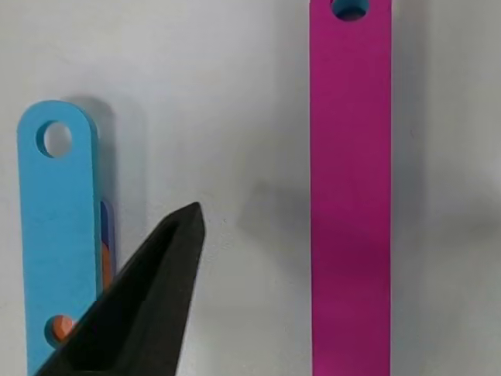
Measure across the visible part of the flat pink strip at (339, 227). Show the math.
Actual size ~ 1.9 cm
Endpoints: (310, 227), (390, 227)
Size in the image = 390 - 310 = 80 px
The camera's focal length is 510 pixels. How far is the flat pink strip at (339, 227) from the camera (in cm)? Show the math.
Depth = focal length * actual size / size in the image = 510 * 1.9 / 80 = 12.1 cm
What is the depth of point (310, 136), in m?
0.123
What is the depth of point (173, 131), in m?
0.137
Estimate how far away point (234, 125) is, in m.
0.136
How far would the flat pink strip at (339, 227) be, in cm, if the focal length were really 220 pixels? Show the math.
Depth = focal length * actual size / size in the image = 220 * 1.9 / 80 = 5.2 cm
